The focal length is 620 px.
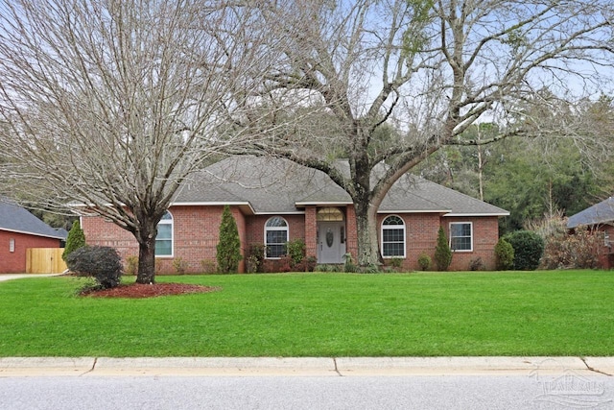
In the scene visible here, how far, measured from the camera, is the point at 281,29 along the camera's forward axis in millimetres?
13148

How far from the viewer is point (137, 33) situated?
1225cm

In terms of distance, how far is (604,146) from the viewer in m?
18.8

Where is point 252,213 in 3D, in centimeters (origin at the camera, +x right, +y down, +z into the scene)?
(-245, 39, 2816)

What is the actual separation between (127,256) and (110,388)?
18.6 meters

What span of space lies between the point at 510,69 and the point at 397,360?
47.5ft

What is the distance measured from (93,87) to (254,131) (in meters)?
3.66

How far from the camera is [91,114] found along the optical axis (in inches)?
469

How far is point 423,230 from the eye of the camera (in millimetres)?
28562

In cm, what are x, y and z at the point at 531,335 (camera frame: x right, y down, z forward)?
(317, 184, 876)

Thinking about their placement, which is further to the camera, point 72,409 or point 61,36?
point 61,36

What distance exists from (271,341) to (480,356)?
273cm

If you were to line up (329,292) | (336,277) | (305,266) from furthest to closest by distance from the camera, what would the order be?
1. (305,266)
2. (336,277)
3. (329,292)

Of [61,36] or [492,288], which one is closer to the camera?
[61,36]

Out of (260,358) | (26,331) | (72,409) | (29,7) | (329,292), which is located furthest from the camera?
(329,292)

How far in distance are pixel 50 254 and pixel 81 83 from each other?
884 inches

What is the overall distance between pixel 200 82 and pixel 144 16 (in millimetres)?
1681

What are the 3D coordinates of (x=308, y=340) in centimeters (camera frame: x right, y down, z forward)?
(2, 185, 850)

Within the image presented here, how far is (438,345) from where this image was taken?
27.0 feet

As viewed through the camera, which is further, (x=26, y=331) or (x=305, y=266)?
(x=305, y=266)

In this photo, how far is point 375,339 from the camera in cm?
854

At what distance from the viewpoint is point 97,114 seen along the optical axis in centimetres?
1209

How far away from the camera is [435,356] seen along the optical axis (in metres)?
7.80
